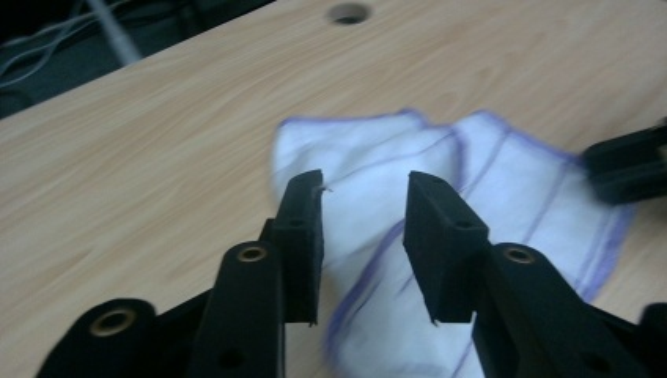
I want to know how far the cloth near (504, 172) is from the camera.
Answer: 24.0 centimetres.
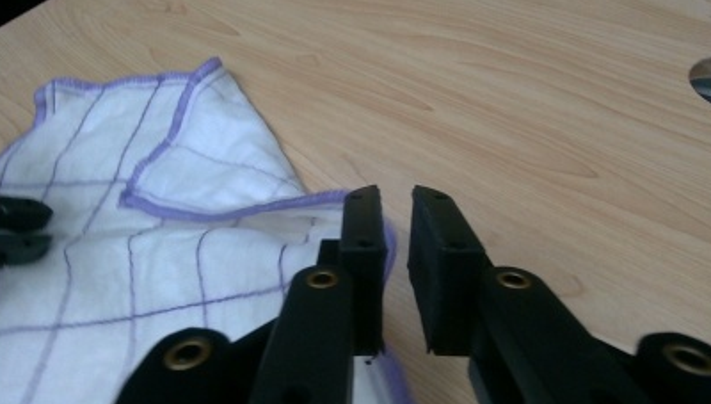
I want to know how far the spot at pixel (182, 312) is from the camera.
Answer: 19.0 centimetres.
